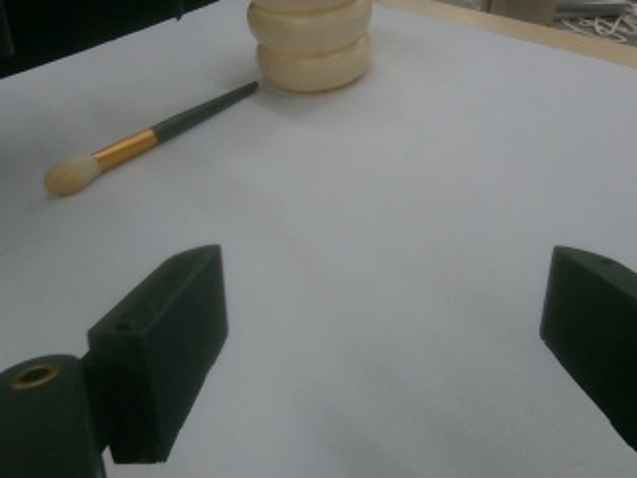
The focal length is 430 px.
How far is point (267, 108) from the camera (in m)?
0.36
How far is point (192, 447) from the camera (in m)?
0.17
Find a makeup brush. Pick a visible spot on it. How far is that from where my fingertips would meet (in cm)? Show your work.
Where the fingertips would meet: pixel (378, 264), depth: about 11.2 cm
Makeup brush: pixel (76, 172), depth: about 29.3 cm
Ahead = object depth - fingertip depth = 29.3 - 11.2 = 18.1 cm
Right of the fingertips: about -19.1 cm
Down from the fingertips: about -5.2 cm
Distance = sqrt(ahead^2 + right^2 + down^2) = sqrt(18.1^2 + (-19.1)^2 + (-5.2)^2) = 26.8 cm
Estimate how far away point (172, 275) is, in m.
0.08
